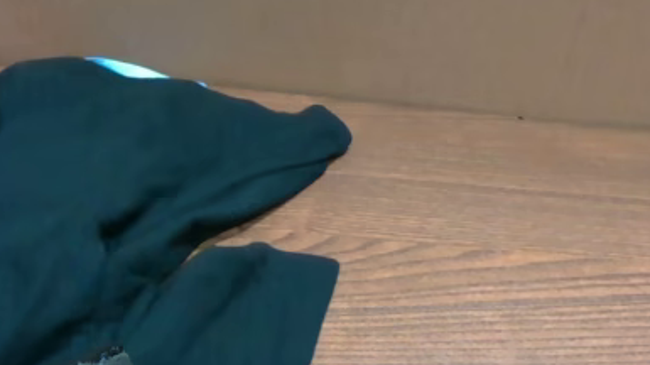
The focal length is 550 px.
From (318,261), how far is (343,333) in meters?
0.062

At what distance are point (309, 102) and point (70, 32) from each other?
10.29 inches

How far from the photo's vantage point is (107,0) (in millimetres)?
587

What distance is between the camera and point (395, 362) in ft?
1.006

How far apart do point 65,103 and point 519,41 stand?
0.439 m

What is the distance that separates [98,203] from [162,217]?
41 millimetres

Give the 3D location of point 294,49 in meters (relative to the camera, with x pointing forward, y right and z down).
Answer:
(0.593, -0.031, -0.141)

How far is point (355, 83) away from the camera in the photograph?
610 mm

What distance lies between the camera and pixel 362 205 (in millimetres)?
440

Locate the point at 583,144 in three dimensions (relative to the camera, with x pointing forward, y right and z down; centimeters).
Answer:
(55.4, 27.5, -4.0)

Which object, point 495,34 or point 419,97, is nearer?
point 495,34

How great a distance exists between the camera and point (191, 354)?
0.297 meters

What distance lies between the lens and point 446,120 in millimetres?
585

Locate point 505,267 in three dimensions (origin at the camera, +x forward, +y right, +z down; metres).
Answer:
(0.379, 0.129, 0.061)

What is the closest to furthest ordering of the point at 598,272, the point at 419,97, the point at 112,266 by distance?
the point at 112,266 < the point at 598,272 < the point at 419,97

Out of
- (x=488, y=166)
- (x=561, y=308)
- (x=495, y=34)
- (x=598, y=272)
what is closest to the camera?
(x=561, y=308)

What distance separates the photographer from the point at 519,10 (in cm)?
53.6

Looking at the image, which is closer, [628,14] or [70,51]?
[628,14]

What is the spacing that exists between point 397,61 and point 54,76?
33.1 centimetres

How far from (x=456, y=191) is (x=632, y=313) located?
0.171 metres

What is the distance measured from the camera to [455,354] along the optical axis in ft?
1.023

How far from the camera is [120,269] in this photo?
324mm
